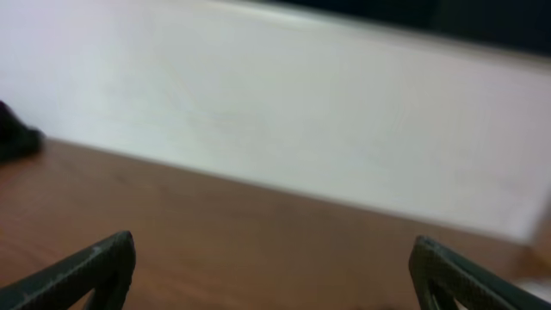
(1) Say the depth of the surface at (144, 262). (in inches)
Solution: 14.2
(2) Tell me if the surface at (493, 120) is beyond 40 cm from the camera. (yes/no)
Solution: yes
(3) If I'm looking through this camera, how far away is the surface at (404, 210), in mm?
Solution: 643
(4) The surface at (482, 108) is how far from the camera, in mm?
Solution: 558
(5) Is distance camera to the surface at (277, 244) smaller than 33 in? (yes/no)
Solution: yes
